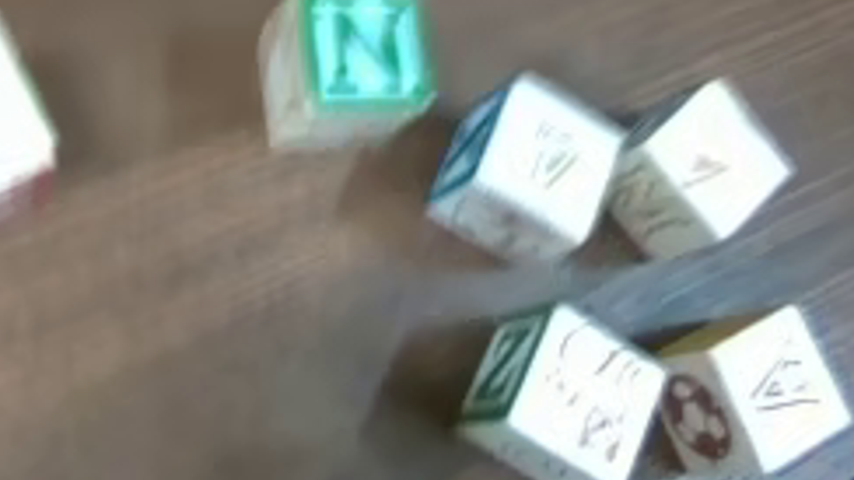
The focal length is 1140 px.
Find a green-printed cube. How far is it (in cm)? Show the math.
Location: (344, 50)
Edge pixels: (264, 63), (432, 63)
Apparent span = 432 - 264 = 168 px
Real span ≈ 3.9 cm
Depth = focal length * real span / apparent span = 1140 * 3.9 / 168 = 26.5 cm
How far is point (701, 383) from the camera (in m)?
0.265
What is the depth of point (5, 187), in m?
0.224
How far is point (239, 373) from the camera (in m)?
0.253
